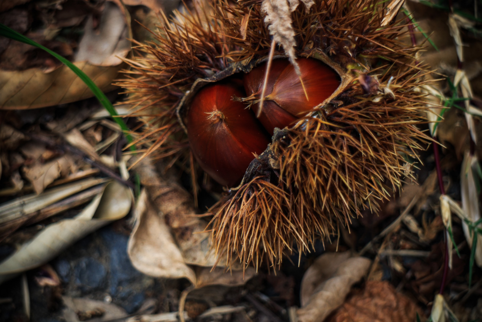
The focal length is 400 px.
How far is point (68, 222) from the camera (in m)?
0.138
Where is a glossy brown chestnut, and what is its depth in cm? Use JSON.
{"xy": [223, 133], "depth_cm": 10.5}
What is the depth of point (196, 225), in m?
0.138
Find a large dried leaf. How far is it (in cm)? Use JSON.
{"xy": [155, 244], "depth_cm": 13.5}
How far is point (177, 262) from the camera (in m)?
0.132
